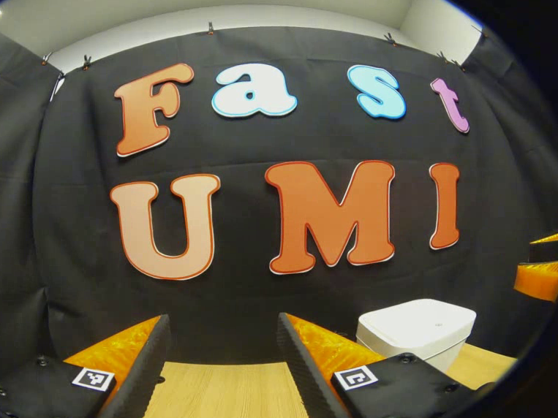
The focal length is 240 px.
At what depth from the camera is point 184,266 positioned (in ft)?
1.736

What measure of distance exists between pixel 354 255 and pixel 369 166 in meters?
0.268

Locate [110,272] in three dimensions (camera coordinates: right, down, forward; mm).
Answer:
(-459, 206, 505)

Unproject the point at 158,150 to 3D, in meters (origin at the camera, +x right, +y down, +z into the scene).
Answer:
(-0.309, -0.182, 0.539)

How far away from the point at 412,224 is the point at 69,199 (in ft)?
3.243

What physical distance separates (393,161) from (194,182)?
55.2cm

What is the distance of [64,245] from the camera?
1.407ft

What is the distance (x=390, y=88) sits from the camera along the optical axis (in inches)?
24.39

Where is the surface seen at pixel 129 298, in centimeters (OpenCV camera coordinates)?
(-40.4, 29.0, 51.2)

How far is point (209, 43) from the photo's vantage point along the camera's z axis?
0.582m

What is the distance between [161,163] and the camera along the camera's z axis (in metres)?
0.538

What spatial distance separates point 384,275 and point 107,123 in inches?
38.09

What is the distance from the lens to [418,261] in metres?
0.615

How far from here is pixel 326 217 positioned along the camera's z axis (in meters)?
0.577

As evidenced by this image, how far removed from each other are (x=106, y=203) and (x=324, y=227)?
0.594 m

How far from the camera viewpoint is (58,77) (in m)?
0.459

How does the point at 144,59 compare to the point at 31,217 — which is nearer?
the point at 31,217

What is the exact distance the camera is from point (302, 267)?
1.871 ft

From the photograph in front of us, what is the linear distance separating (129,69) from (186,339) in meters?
1.025
